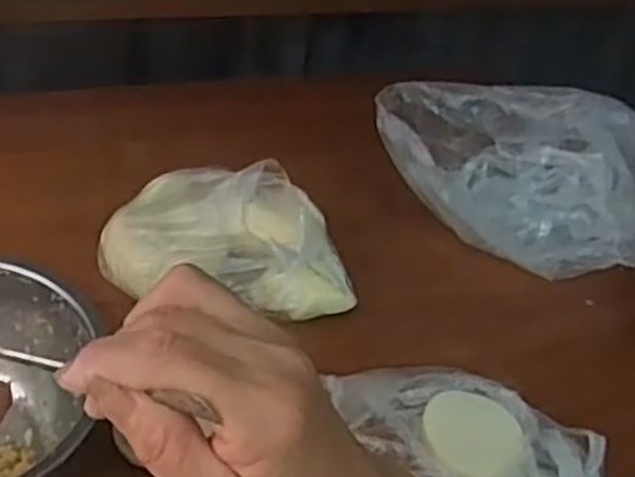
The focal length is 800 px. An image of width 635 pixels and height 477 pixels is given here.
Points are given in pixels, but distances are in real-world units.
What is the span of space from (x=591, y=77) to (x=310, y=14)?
1.803 feet

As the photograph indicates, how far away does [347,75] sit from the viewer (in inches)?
43.77

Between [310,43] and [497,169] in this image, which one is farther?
[310,43]

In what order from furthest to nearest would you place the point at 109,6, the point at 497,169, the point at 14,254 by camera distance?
the point at 14,254
the point at 109,6
the point at 497,169

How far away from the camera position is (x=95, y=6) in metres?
0.851

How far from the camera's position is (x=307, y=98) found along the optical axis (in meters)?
1.100

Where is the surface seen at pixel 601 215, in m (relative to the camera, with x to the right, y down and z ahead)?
(0.235, -0.021, 0.693)

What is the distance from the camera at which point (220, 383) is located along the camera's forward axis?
25.8cm

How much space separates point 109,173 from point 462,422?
68.8 cm

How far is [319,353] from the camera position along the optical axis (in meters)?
0.594

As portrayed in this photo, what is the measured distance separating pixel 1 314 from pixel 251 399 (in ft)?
0.929

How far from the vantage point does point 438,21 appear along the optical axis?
1132 millimetres

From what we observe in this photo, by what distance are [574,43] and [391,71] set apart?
0.344m

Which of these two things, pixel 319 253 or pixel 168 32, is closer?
pixel 319 253

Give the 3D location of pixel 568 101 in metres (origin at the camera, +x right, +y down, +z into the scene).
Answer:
(0.208, -0.116, 0.685)

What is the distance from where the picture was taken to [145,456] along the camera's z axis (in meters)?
0.270

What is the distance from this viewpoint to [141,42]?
0.940 meters

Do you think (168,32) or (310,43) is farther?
(310,43)

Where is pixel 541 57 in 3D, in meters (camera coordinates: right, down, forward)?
(0.349, -0.287, 1.280)

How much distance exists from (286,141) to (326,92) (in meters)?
0.088

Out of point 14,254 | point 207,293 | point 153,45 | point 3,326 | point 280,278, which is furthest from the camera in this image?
point 14,254

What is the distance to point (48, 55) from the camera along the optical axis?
2.954ft
